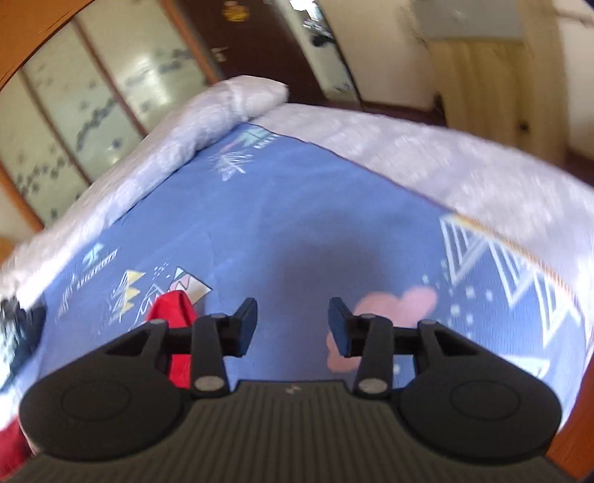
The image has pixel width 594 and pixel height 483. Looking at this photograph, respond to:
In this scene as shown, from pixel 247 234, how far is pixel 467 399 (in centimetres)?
32.0

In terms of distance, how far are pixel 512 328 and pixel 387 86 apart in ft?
5.92

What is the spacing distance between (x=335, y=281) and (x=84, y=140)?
2370mm

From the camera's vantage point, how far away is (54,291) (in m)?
0.69

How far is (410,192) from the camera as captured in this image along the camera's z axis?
26.0 cm

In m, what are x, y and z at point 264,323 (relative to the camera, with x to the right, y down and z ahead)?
(-0.021, 0.072, 0.231)

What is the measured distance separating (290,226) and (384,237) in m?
0.12

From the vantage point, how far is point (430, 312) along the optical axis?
6.49 inches

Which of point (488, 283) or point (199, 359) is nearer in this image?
point (199, 359)

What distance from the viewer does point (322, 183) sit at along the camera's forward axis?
13.67 inches

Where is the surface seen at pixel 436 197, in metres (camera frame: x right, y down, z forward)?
(0.142, -0.040, 0.237)

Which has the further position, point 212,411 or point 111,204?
point 111,204

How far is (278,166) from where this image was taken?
45.6 cm

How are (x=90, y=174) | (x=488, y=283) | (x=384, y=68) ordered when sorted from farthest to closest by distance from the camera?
(x=90, y=174), (x=384, y=68), (x=488, y=283)

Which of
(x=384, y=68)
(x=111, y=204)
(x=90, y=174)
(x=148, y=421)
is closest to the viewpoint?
(x=148, y=421)

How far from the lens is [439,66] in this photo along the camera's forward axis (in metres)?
0.72

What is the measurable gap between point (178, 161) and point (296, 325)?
2.567ft

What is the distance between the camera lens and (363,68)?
158.8 centimetres

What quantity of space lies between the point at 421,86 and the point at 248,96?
1041 millimetres

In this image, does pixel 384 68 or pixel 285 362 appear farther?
pixel 384 68

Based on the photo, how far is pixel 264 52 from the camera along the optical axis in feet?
6.54

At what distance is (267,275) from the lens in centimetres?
27.3

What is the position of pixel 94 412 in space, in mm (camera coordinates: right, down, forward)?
(-41, 36, 39)
